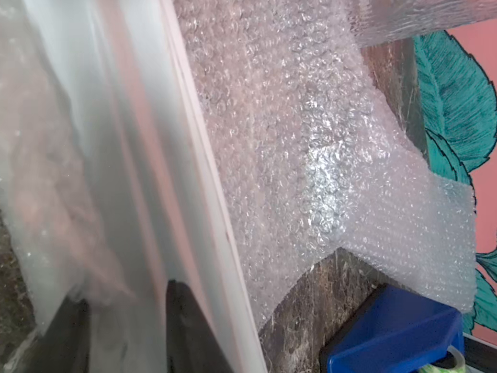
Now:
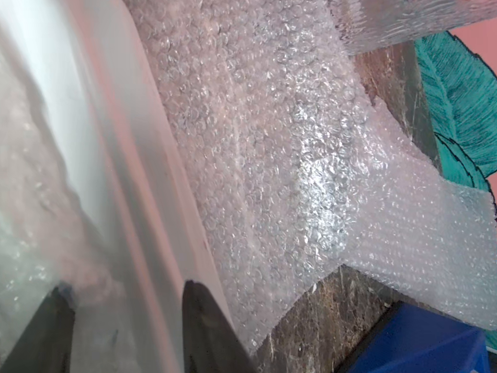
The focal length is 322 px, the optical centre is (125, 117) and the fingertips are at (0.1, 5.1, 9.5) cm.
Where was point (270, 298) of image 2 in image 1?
[277, 275]
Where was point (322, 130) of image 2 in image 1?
[330, 118]
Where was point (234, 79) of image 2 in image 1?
[252, 64]
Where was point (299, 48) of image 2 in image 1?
[313, 38]
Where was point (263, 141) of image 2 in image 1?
[275, 126]
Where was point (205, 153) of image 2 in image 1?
[224, 134]
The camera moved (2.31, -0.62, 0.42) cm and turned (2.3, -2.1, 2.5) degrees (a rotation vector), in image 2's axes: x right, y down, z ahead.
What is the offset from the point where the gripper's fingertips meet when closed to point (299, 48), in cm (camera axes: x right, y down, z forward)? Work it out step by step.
Same point in image 1: (313, 38)
Lens distortion: small
Corrected for the turn = (313, 38) rotated by (-2.3, 2.1, -2.5) degrees = (324, 42)
Disparity in x = 324 - 299 = 25 px
Pixels from centre = 324 - 125 = 199 px
Depth = (focal length * move right - pixels from centre * move ahead) / disparity = (322 * 2.31 - 199 * 0.42) / 25 = (743.82 - 83.58) / 25 = 660.24 / 25 = 26.4 cm
Right of the camera: about 14.3 cm
Down from the camera: about -5.3 cm
Offset = (right, down, depth) - fingertips = (14.3, -5.3, 26.4) - (0.1, 5.1, 9.5) = (14.2, -10.4, 16.9) cm
Would closing now pinch that exact spot? no
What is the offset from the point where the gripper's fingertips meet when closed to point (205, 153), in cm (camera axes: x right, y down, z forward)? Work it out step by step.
Same point in image 1: (224, 134)
Lens distortion: small
Corrected for the turn = (224, 134) rotated by (-2.3, 2.1, -2.5) degrees = (238, 143)
Disparity in x = 238 - 205 = 33 px
Pixels from centre = 238 - 125 = 113 px
Depth = (focal length * move right - pixels from centre * move ahead) / disparity = (322 * 2.31 - 113 * 0.42) / 33 = (743.82 - 47.46) / 33 = 696.36 / 33 = 21.1 cm
Right of the camera: about 5.3 cm
Down from the camera: about 2.2 cm
Offset = (right, down, depth) - fingertips = (5.3, 2.2, 21.1) - (0.1, 5.1, 9.5) = (5.2, -2.9, 11.6) cm
Would closing now pinch that exact spot? no
